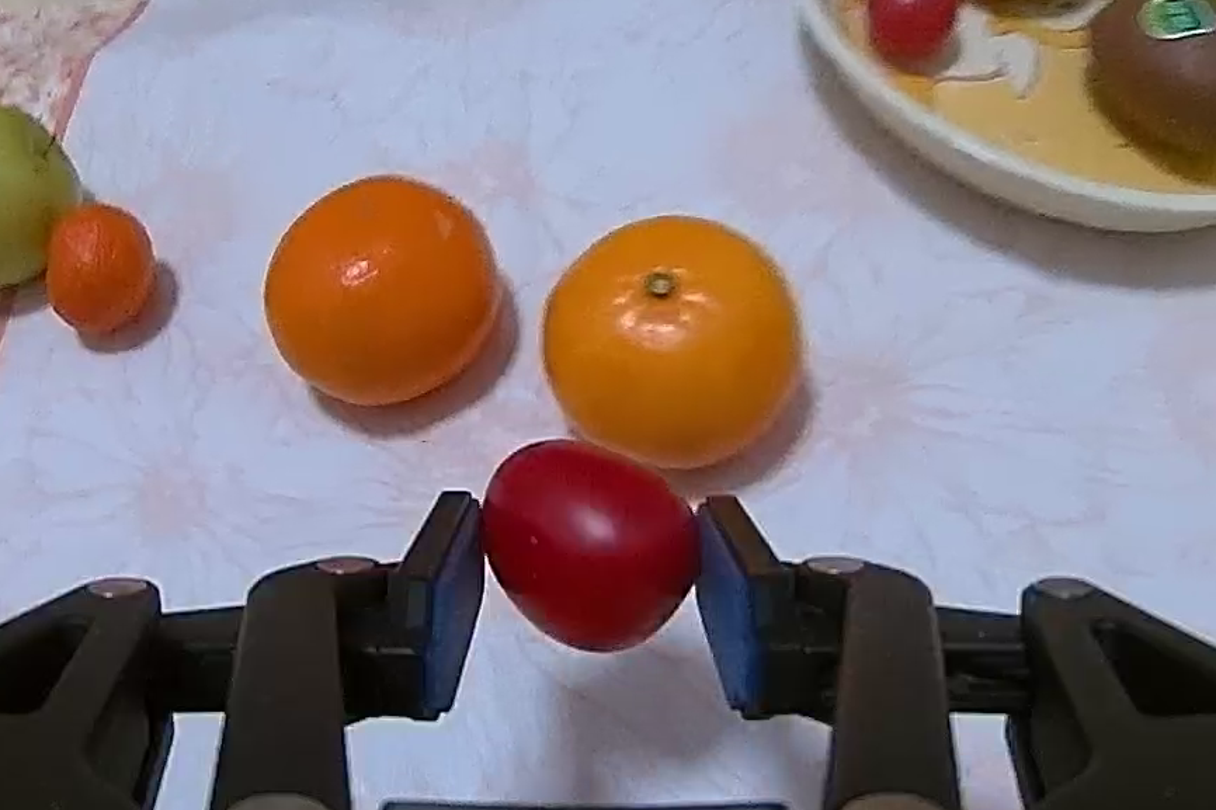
Question: Because of the small red fruit at <906, 6>, which side of the frame is the safe lane, left or right?
Options: left | right
Answer: left

Question: To drag a cursor across this photo from the small red fruit at <906, 6> to the red tomato at <586, 538>, which way would you move the mouse, left or right?
Options: right | left
Answer: left

Question: Considering only the red tomato at <586, 538> and the small red fruit at <906, 6>, is the red tomato at <586, 538> in the background or the foreground?
Options: the foreground | the background
Answer: the foreground

